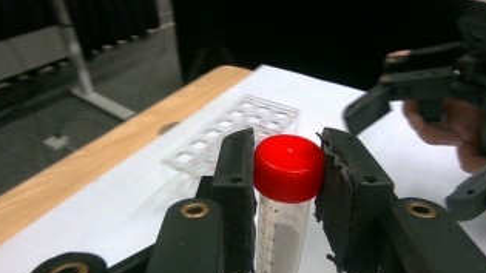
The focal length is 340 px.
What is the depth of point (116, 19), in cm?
230.1
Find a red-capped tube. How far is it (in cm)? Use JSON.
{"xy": [286, 193], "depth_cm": 9.0}
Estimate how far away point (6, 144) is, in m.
1.500
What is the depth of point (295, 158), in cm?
9.2
